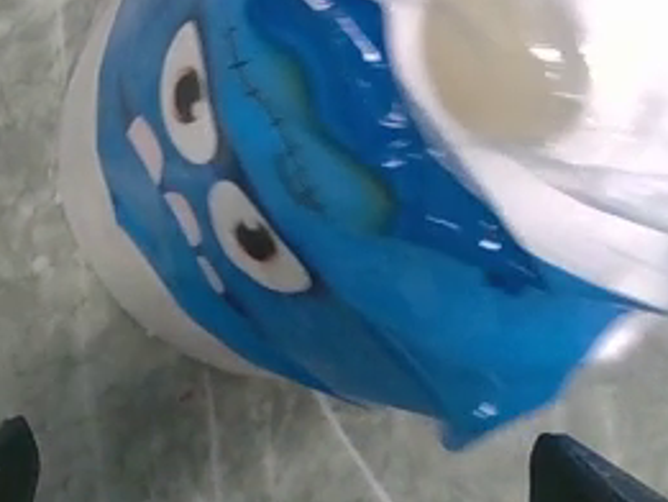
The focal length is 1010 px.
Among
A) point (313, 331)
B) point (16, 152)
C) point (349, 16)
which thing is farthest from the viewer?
point (16, 152)

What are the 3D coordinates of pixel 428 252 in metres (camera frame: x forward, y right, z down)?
(0.140, 0.013, 0.000)

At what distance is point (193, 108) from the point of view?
156 millimetres

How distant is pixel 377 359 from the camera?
0.16 m

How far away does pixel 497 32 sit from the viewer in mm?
133

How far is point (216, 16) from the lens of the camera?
0.14 meters

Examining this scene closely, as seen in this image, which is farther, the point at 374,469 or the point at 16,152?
the point at 374,469

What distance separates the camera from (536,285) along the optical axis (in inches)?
5.56

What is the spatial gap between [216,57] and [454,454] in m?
0.16

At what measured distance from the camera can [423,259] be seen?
14.1cm

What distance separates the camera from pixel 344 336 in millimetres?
159

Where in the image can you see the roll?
(477, 72)

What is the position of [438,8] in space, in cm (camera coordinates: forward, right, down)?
(13.1, 1.3, -3.1)

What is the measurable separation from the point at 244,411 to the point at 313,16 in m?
0.14

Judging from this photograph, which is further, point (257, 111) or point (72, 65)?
point (72, 65)

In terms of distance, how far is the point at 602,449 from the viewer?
0.30 meters

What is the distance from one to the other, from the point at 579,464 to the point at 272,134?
6.1 cm
